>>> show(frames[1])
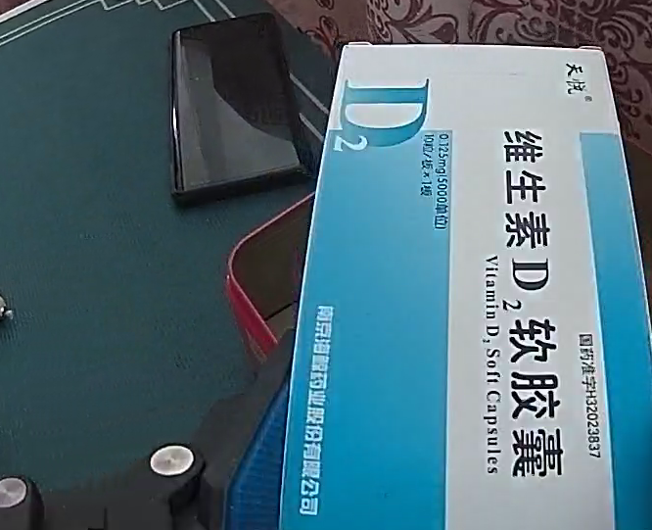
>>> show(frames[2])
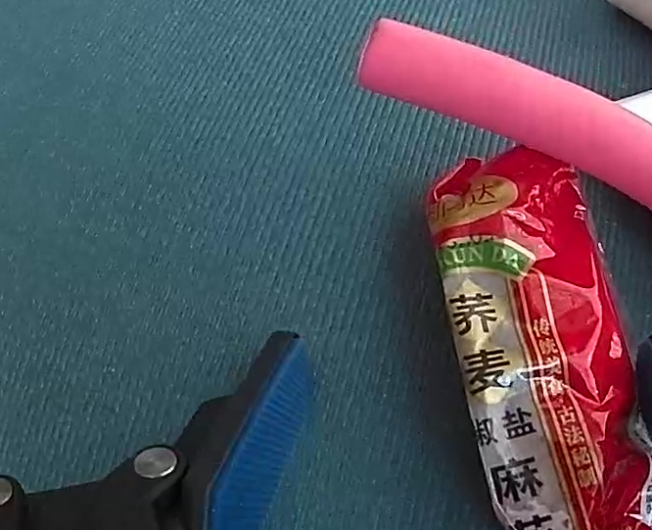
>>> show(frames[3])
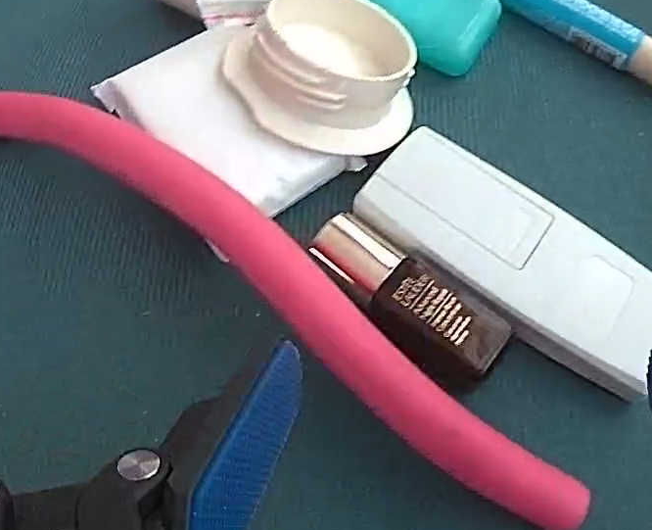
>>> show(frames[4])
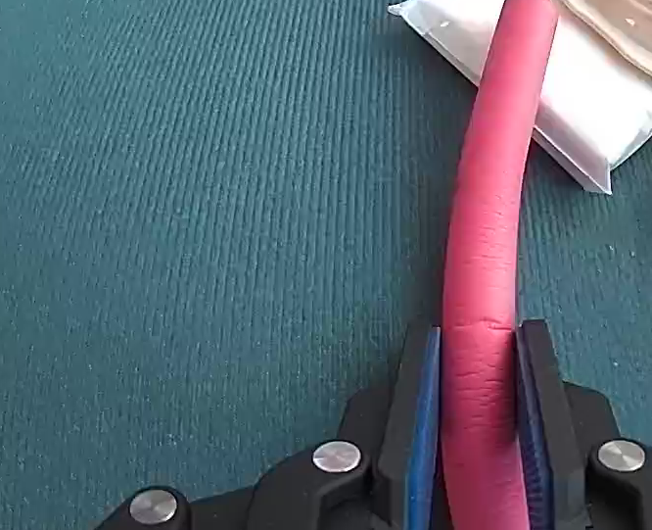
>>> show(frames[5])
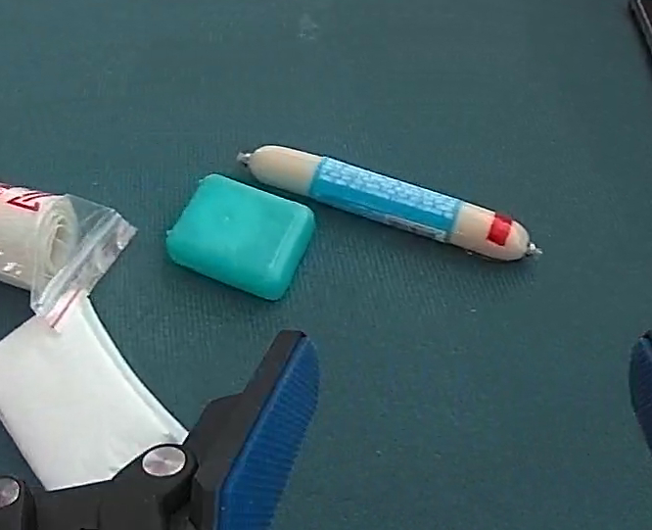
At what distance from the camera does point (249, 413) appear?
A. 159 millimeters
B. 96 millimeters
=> B
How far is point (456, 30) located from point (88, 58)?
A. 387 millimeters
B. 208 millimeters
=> B
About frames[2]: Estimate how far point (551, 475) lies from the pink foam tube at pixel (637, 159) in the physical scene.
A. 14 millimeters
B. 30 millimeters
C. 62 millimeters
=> C
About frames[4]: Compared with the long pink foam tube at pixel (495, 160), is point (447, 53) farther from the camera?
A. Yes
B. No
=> A
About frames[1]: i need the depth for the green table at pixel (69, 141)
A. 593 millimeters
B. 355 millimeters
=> B
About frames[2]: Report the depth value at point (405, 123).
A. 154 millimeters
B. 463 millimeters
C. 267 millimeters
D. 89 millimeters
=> A
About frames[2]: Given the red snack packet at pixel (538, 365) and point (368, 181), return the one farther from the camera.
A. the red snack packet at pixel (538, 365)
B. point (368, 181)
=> B
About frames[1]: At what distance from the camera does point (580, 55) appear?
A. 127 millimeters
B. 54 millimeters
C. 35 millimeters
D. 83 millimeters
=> A
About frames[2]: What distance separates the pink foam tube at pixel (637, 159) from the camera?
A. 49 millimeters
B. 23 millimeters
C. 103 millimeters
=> C
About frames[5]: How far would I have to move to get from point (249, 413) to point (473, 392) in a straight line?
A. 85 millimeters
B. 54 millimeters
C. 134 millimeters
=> C
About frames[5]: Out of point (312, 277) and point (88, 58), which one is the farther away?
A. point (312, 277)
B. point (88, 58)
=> B
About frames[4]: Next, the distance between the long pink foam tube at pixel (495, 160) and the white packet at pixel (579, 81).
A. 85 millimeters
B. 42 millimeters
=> B
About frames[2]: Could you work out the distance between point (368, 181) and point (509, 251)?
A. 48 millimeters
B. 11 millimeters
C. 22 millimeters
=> A
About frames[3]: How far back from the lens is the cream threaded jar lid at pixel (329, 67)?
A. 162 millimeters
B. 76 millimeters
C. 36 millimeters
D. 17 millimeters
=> A
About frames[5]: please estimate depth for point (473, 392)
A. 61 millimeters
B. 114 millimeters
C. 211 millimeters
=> C
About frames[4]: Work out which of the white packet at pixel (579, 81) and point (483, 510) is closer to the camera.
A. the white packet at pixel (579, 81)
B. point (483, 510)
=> B
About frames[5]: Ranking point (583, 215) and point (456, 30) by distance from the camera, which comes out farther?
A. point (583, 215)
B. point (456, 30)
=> B
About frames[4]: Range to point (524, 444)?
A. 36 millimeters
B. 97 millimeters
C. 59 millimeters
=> B
